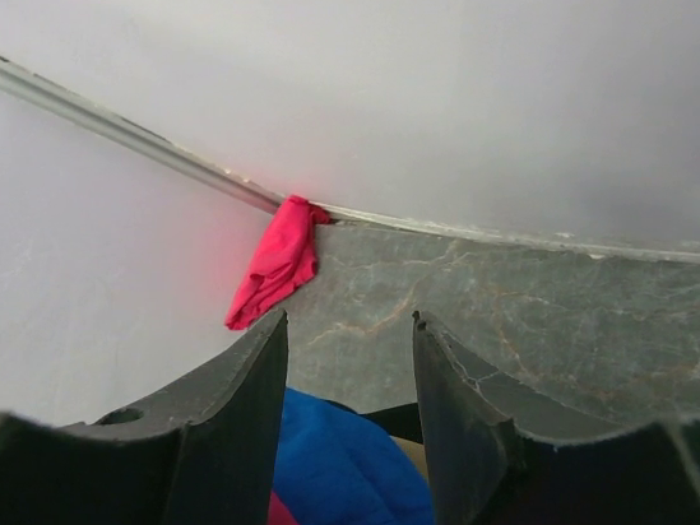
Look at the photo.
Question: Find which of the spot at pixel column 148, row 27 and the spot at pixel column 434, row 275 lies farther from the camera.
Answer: The farther one is the spot at pixel column 434, row 275.

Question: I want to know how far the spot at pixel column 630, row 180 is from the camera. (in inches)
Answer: Roughly 9.4 inches.

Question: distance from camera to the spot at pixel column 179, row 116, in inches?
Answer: Estimated at 20.4 inches.

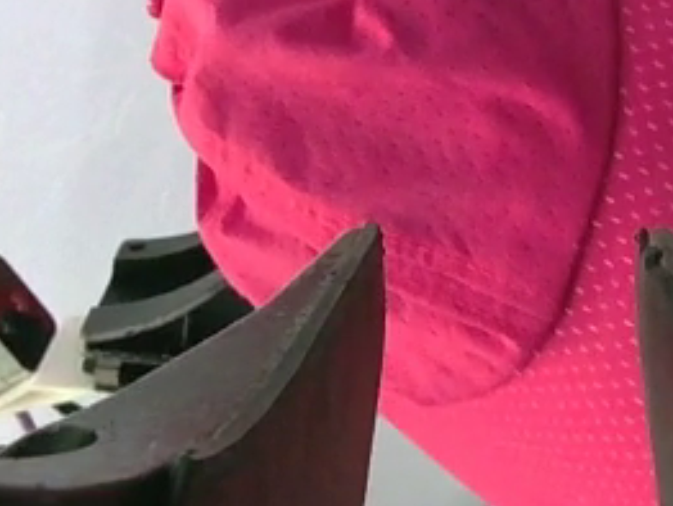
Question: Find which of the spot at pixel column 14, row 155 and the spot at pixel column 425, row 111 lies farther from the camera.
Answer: The farther one is the spot at pixel column 14, row 155.

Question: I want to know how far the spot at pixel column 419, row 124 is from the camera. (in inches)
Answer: Roughly 8.7 inches.

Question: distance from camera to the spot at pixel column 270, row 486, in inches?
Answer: Estimated at 3.2 inches.

